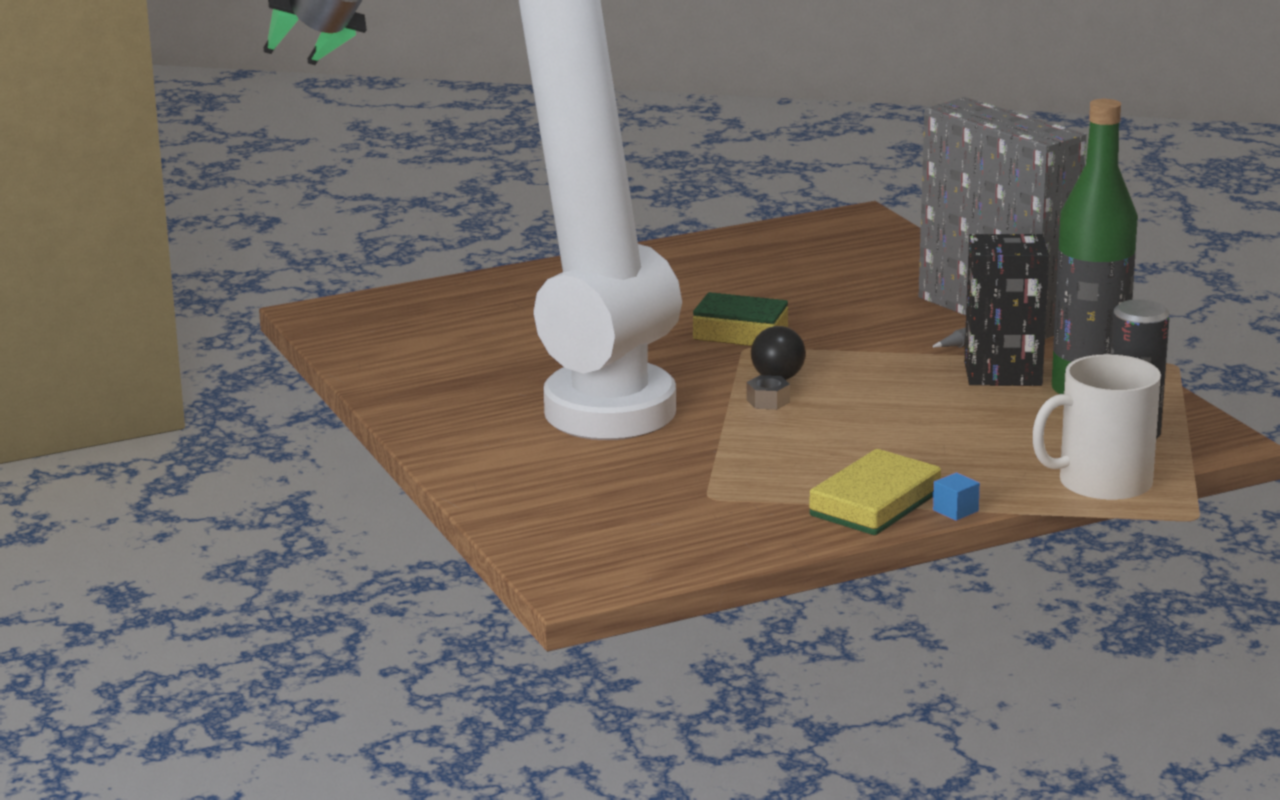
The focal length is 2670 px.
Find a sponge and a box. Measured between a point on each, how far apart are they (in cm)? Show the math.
Sponge: at (736, 317), depth ≈ 282.1 cm
Box: at (1006, 309), depth ≈ 269.1 cm
Gap across the image ≈ 26.8 cm
Depth gap = 282.1 - 269.1 = 13.0 cm
Distance = sqrt(gap across the image^2 + depth gap^2) = sqrt(26.8^2 + 13.0^2) = 29.8 cm
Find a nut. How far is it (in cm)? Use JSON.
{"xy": [768, 392], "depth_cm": 267.2}
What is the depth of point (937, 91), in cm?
612.8
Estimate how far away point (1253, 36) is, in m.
5.920
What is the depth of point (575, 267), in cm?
258.5
